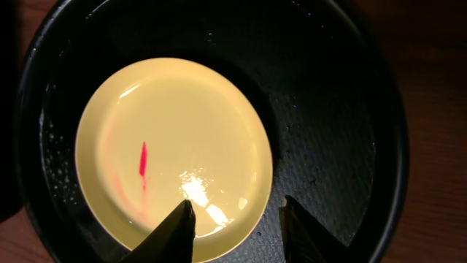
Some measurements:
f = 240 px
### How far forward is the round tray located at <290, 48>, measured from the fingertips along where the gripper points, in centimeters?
Still 13.0 cm.

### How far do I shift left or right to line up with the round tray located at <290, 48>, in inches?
About 1.9 in to the right.

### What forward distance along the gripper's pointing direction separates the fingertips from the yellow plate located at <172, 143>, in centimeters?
12.3 cm more.

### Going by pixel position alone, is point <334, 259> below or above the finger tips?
Point <334, 259> appears below the finger tips in the photo.

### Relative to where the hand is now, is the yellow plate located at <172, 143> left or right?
Left, that's it.

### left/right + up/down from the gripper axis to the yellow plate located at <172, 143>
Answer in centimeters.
Go 5.5 cm to the left and 3.1 cm down.

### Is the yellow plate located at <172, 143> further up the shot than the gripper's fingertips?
Yes.

